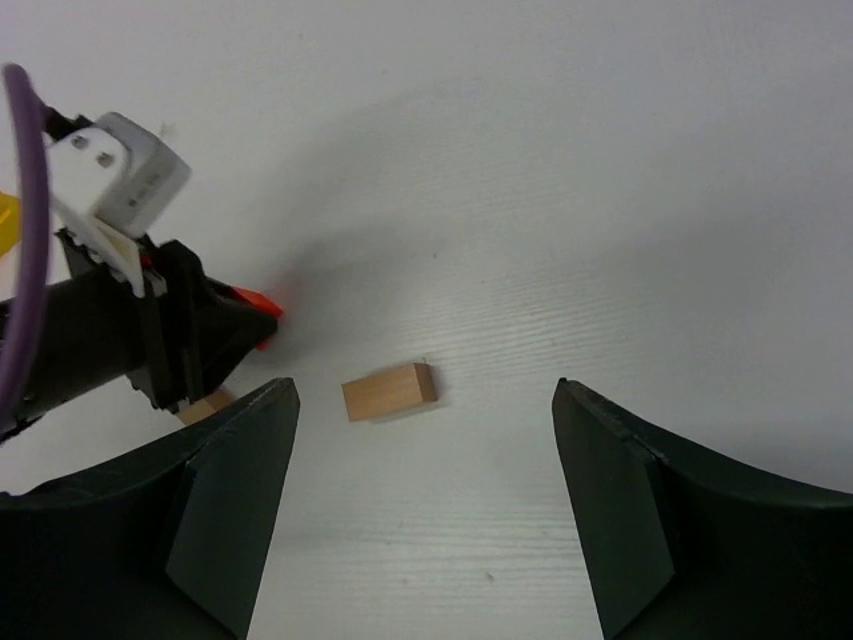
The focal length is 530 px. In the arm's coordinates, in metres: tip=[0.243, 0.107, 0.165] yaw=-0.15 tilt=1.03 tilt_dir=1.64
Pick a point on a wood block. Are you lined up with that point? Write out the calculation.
Wood block: pixel (404, 387)
Spot straight below the gripper: (527, 390)
Error right in the image ≈ -0.067 m
Error up in the image ≈ 0.003 m
Image right, in the arm's axes = (cos(yaw), sin(yaw)) = (cos(-0.15), sin(-0.15)) = (0.989, -0.149)
Image up, in the arm's axes = (-sin(yaw), cos(yaw)) = (0.149, 0.989)
Move = error right · image right + error up · image up = -0.067 · (0.989, -0.149) + 0.003 · (0.149, 0.989) = (-0.066, 0.013) m
Goal = tip + move = (0.243, 0.107) + (-0.066, 0.013) = (0.177, 0.120) m
Length of the move = √((-0.066)² + 0.013²) = 0.067 m
Lined up (within 0.02 m)? 0.067 ≥ 0.02, so no
